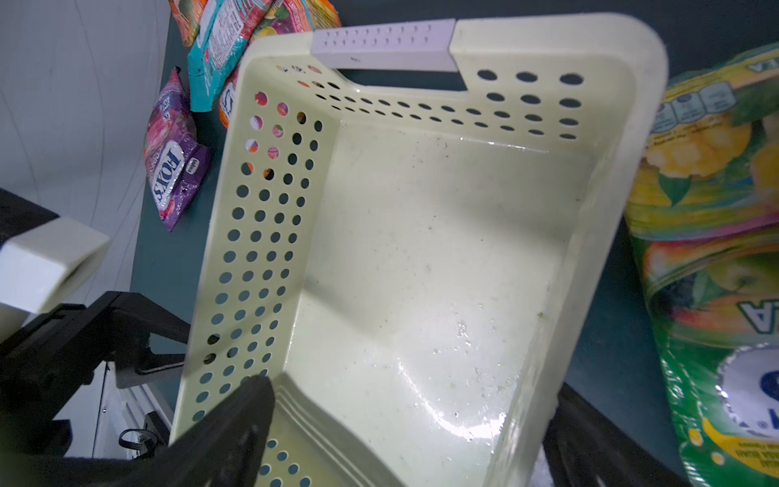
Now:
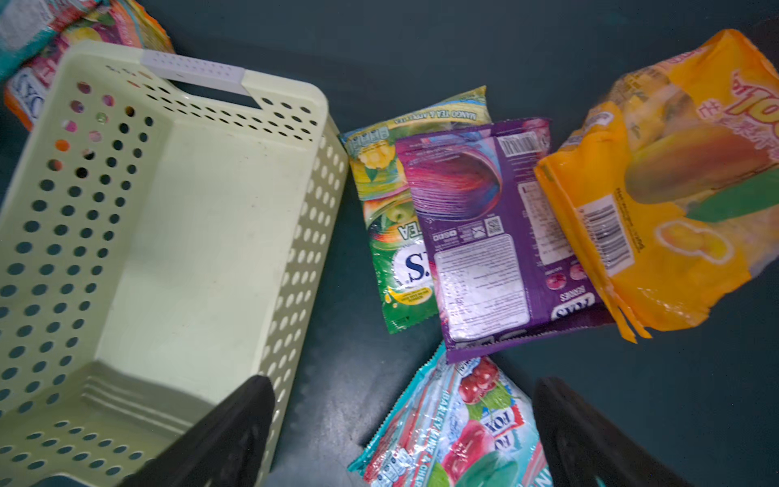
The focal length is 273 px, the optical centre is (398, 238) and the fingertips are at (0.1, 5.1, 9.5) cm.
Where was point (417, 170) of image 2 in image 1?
out of view
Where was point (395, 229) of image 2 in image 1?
[732, 305]
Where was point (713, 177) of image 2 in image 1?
out of view
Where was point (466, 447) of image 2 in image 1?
out of view
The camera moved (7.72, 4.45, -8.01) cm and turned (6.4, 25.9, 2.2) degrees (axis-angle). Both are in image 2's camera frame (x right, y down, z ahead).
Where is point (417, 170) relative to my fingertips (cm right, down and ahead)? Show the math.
In image 1: out of view, so can't triangulate
Depth ≈ 21.6 cm
Right of the camera ≈ 1.5 cm
Down from the camera ≈ -5.0 cm
From the fingertips = (right, down, depth) − fingertips = (1.5, -5.0, 21.6) − (0.1, 5.1, 9.5) = (1.4, -10.1, 12.1) cm
Between the fingers? no
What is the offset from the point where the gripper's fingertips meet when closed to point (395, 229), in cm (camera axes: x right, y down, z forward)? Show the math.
In image 1: (732, 305)
Lens distortion: small
Without the rotation = (732, 305) rotated by (-6.4, -25.9, -2.2) degrees = (530, 305)
Disparity in x = 530 − 395 = 135 px
Pixels from centre = 530 − 398 = 132 px
Depth = (focal length × move right − pixels from centre × move ahead) ÷ disparity = (273 × 7.72 − 132 × (-8.01)) ÷ 135 = (2107.56 − (-1057.32)) ÷ 135 = 3164.88 ÷ 135 = 23.4 cm
Right of the camera = (x − centre x) × depth ÷ focal length = (395 − 398) × 23.4 ÷ 273 = -0.3 cm
Down from the camera = (y − centre y) × depth ÷ focal length = (229 − 238) × 23.4 ÷ 273 = -0.8 cm
From the fingertips = (right, down, depth) − fingertips = (-0.3, -0.8, 23.4) − (0.1, 5.1, 9.5) = (-0.4, -5.9, 13.9) cm
Between the fingers? no
